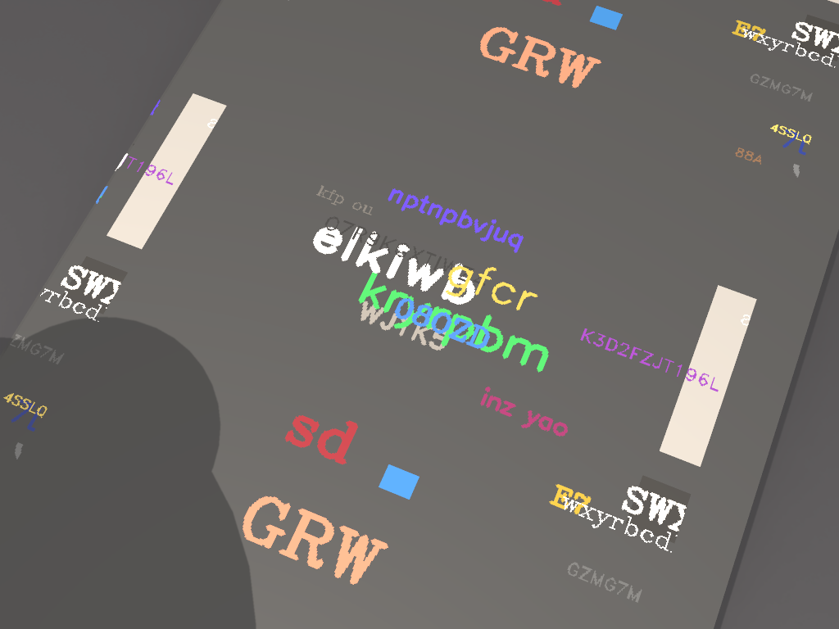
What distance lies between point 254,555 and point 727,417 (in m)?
0.093

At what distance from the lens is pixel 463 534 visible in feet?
0.753

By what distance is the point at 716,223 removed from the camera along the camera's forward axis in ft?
0.850

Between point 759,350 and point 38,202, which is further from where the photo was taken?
point 38,202

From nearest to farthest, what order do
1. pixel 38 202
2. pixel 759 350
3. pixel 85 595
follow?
pixel 85 595, pixel 759 350, pixel 38 202

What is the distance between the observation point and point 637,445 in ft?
0.780

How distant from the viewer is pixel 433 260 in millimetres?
254

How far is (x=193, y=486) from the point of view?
0.233 meters

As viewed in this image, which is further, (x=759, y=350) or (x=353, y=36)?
(x=353, y=36)

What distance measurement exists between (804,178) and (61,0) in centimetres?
17.5

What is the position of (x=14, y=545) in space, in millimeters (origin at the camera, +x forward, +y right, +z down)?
(228, -74, 42)

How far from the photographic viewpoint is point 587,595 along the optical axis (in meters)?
0.225

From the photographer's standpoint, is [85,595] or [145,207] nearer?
[85,595]

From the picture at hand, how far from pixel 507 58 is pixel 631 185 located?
0.135 ft

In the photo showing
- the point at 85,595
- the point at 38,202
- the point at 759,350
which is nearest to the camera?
the point at 85,595

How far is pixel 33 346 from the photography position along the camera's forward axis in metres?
0.245

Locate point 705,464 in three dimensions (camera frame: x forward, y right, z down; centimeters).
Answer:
(23.6, 5.4, 2.8)

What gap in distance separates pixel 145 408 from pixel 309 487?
3.6cm

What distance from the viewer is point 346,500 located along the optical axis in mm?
232

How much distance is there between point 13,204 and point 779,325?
0.537ft

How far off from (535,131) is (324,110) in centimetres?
4.6

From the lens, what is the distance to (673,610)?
0.735 feet

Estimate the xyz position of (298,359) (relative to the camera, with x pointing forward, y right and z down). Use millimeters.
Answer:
(244, -24, 9)
